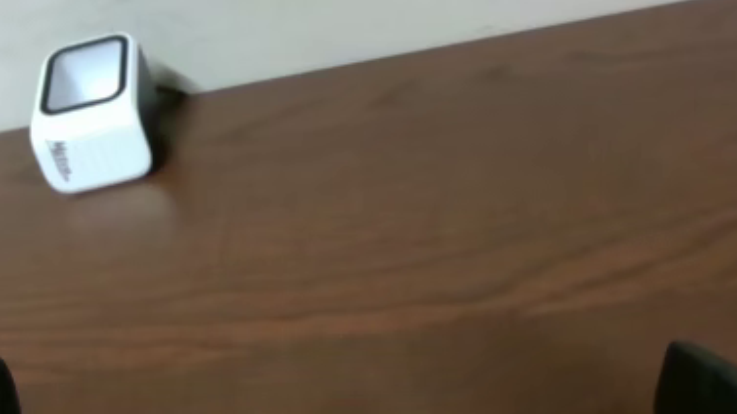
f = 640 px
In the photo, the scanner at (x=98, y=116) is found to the left of the gripper.
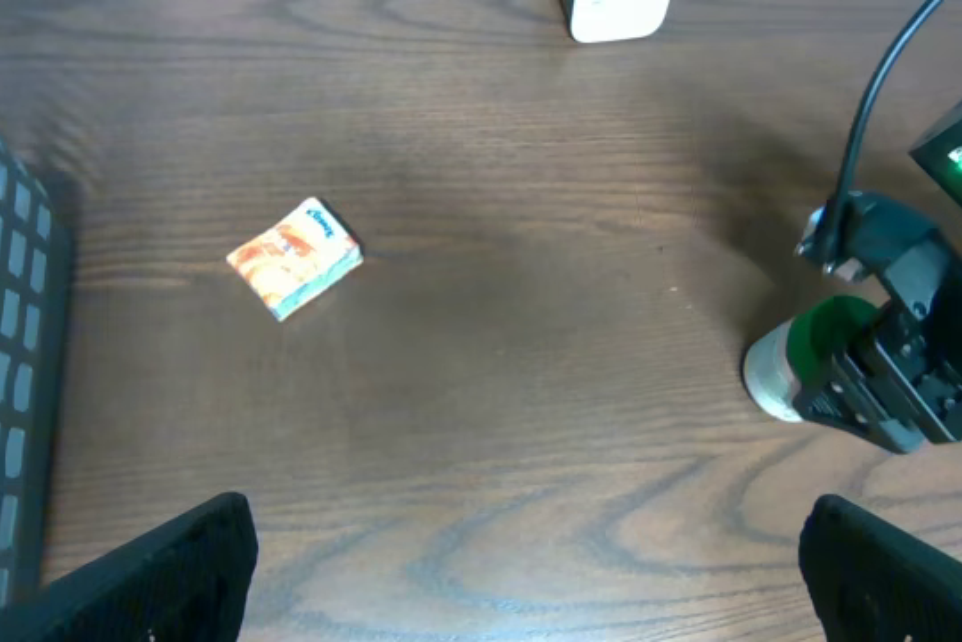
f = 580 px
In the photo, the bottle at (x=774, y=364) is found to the right of the gripper.
